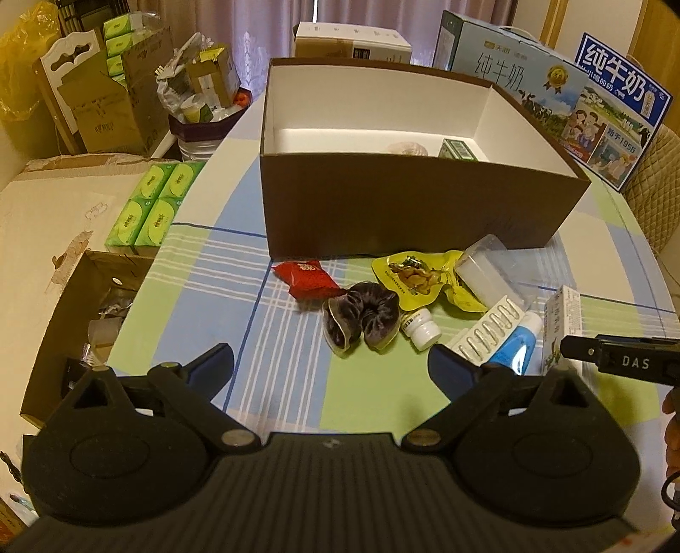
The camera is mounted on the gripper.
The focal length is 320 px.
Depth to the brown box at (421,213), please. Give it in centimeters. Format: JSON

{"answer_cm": 27.0}

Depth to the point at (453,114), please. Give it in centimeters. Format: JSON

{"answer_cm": 43.5}

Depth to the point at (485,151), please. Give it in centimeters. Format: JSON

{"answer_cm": 44.8}

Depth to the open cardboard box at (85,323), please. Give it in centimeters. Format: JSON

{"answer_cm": 46.4}

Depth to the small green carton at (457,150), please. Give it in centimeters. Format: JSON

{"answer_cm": 34.7}

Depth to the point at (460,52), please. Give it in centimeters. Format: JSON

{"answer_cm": 38.2}

